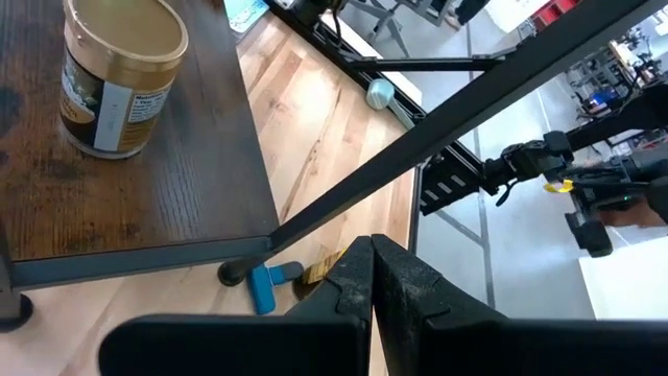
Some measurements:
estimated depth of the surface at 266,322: 3 centimetres.
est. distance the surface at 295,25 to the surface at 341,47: 11 centimetres.
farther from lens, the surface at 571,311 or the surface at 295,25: The surface at 571,311.
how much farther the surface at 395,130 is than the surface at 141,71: 56 centimetres.
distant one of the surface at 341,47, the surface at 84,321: The surface at 341,47.
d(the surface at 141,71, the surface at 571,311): 329 centimetres.
